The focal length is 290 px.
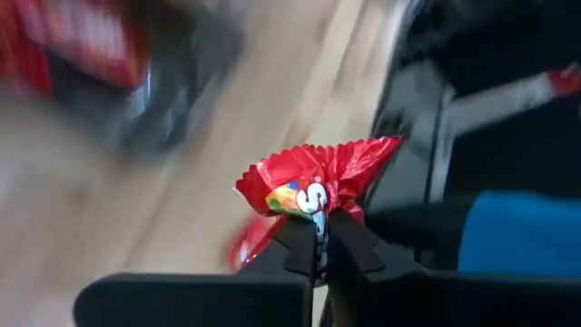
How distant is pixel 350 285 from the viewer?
0.223 ft

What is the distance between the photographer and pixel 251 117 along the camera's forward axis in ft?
1.066

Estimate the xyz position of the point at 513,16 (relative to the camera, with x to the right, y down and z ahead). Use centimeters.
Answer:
(49.4, -33.3, 65.0)

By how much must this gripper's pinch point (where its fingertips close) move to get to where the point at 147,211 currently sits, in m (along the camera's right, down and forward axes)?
(-0.134, 0.020, 0.140)

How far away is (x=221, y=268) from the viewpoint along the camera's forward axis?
0.281 meters

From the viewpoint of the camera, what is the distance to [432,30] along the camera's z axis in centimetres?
71.2

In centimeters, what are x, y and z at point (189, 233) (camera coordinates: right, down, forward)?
(-9.4, 6.2, 26.7)

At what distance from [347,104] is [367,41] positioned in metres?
0.133

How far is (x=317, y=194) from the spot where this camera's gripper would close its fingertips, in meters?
0.019

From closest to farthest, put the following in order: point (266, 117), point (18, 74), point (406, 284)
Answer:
point (406, 284) → point (18, 74) → point (266, 117)

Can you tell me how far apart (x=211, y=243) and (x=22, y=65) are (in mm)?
197

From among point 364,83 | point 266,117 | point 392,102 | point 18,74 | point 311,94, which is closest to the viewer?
point 18,74

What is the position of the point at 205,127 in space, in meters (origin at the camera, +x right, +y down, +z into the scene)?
(-0.086, -0.038, 0.291)

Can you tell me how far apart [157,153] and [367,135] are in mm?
296

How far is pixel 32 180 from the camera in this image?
8.17 inches

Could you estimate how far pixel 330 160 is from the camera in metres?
0.104

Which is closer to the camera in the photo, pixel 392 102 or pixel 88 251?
pixel 88 251

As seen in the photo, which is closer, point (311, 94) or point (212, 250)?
point (212, 250)

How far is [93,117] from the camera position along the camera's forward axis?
234mm

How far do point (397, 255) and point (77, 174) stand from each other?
0.807 ft

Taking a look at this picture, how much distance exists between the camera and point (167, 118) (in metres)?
0.270

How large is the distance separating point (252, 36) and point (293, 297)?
353 millimetres

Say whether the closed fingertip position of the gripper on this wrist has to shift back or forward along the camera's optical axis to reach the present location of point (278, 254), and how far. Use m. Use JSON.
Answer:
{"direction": "back", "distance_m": 0.044}

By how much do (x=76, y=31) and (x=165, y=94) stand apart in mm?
79

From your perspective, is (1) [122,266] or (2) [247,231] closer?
(1) [122,266]

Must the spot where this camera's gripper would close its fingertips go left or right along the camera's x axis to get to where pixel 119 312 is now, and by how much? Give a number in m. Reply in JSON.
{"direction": "left", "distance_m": 0.031}

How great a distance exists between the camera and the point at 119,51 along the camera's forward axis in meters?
0.226
